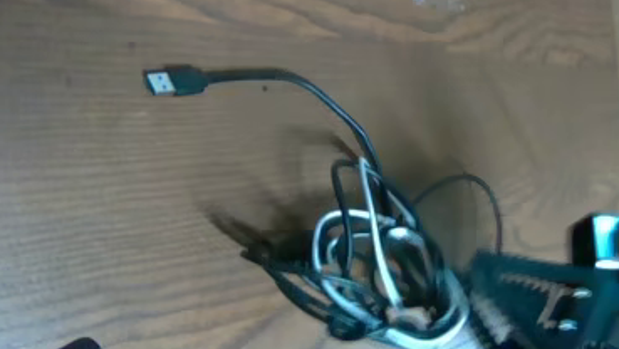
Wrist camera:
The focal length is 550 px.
| point x=470, y=138 camera range | 51.5cm |
| point x=497, y=158 distance from lens | 54.8cm |
| line length point x=611, y=260 to point x=435, y=187 | 16.7cm |
| point x=611, y=260 range from camera | 33.0cm |
| point x=435, y=187 rearward offset from point x=321, y=319 | 10.1cm |
| sensor-to-point x=546, y=215 distance | 61.9cm |
